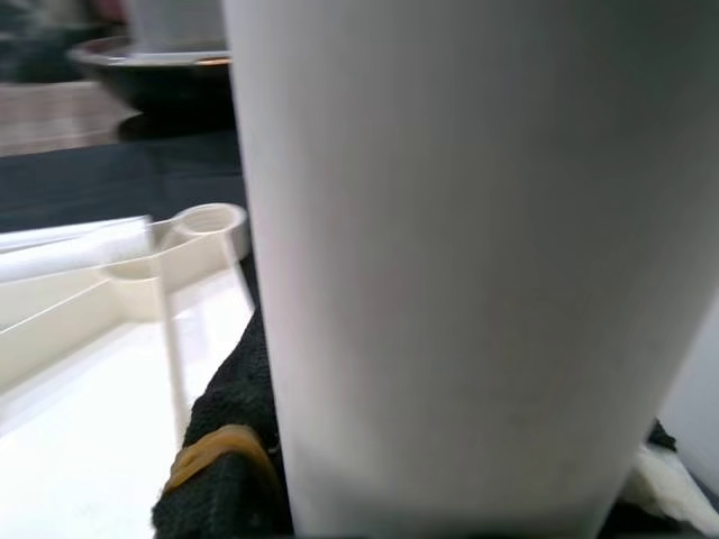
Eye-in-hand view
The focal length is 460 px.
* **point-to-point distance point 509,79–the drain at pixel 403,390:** drain not visible
